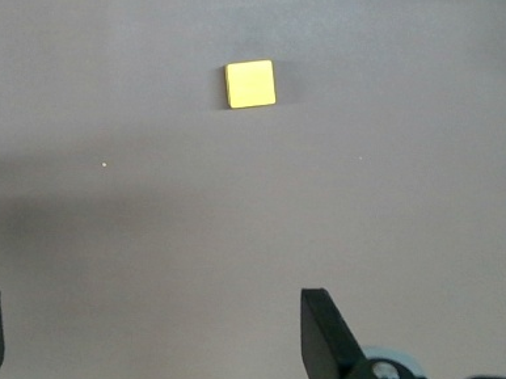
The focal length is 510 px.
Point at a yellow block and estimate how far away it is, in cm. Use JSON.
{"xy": [251, 80], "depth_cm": 57.3}
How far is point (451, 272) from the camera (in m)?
0.623
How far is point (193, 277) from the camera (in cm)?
63.3
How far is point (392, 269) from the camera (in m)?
0.625
